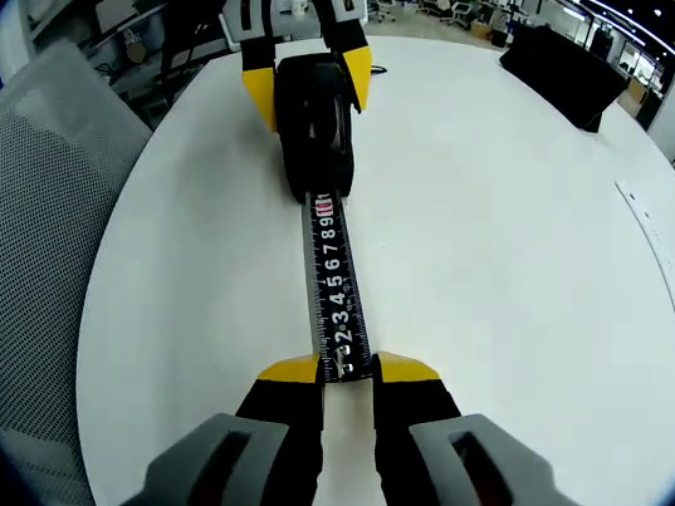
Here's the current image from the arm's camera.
**Question:** How wide does the hand have to open to take the tape measure?
**Answer:** Something like 25 mm.

